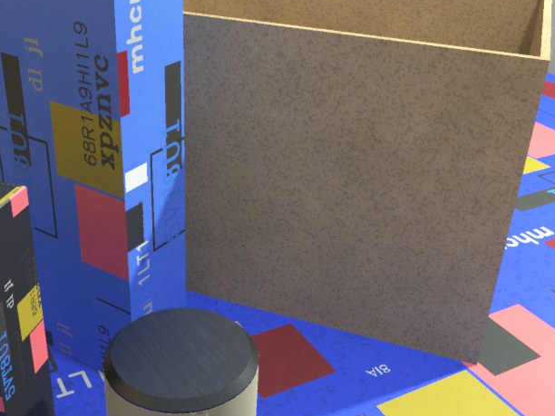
the surface at column 150, row 273 or the surface at column 240, row 296 farther away:
surface at column 240, row 296
the surface at column 2, row 124 or the surface at column 47, row 4 farther away:
surface at column 2, row 124
the surface at column 85, row 198 or the surface at column 447, row 330 farther away:
surface at column 447, row 330
the surface at column 2, row 124 to the surface at column 240, row 296 straight line (centimeters):
22
lens-to-surface at column 295, row 81 distance (centimeters):
46
